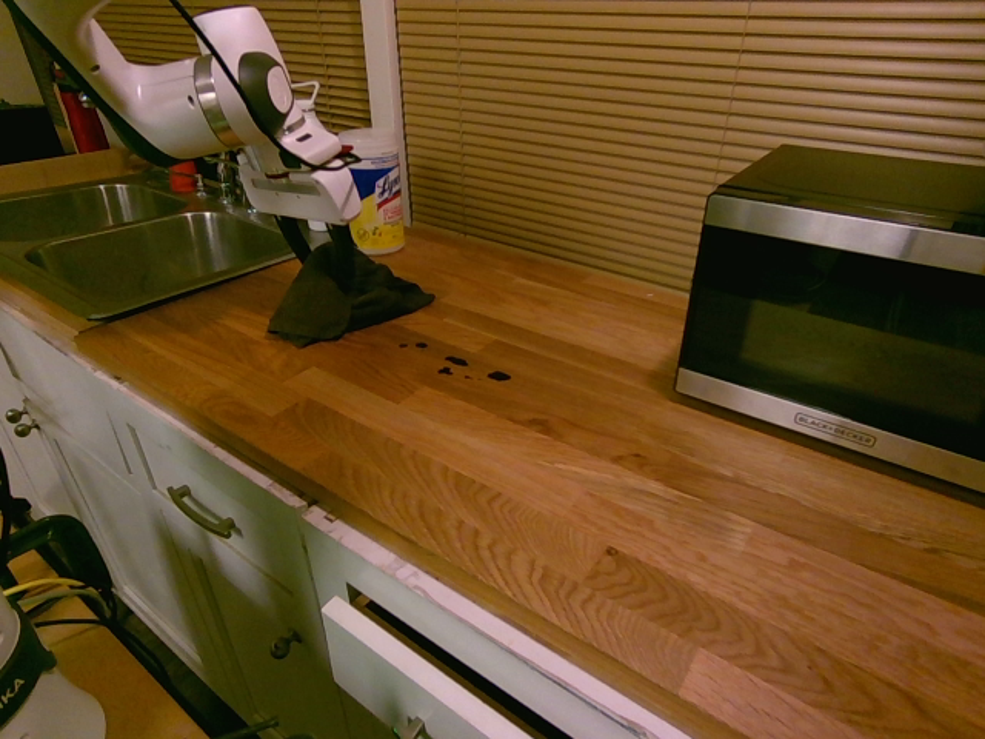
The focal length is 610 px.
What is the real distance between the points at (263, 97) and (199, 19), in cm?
13.0
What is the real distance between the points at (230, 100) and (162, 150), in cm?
10.0
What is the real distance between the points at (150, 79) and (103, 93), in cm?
5.8
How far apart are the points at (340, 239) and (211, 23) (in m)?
0.279
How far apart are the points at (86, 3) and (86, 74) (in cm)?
10.5
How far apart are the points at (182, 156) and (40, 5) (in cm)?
20.2
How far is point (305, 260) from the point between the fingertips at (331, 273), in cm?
4.6
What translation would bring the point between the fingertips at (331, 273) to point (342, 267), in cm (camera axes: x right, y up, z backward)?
2.8, 0.1, 4.8
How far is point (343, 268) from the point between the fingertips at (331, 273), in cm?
5.6
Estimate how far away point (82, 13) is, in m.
0.487
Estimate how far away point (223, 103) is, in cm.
62.7
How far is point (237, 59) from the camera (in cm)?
62.5
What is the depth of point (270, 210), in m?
0.861
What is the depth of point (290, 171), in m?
0.761
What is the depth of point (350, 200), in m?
0.777
